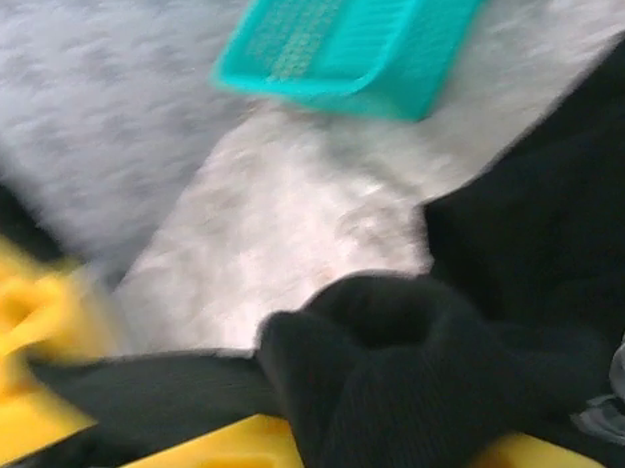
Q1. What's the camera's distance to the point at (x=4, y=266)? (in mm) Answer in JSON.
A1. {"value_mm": 148}

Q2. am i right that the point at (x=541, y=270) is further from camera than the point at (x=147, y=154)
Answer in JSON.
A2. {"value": false}

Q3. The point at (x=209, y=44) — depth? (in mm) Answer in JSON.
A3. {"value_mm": 734}

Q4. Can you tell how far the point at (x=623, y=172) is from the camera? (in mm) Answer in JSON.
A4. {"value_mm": 296}

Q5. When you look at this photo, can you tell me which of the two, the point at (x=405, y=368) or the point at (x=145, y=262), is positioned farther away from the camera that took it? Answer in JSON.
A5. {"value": "point at (x=145, y=262)"}

